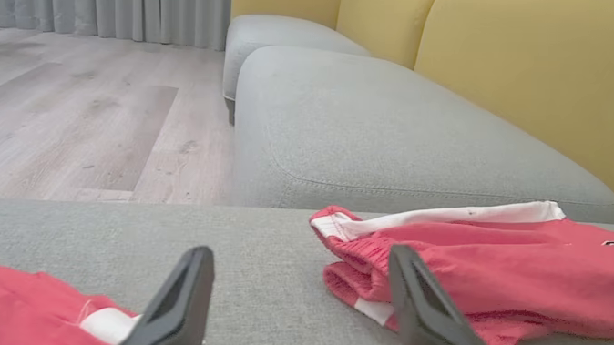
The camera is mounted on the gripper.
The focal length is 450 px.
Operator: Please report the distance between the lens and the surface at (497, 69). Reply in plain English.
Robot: About 112.9 centimetres.
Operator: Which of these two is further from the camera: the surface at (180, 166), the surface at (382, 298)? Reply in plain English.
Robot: Looks like the surface at (180, 166).
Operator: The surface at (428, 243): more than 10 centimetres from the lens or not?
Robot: yes
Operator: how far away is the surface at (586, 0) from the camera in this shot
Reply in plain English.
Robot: I'd say 89.3 centimetres.
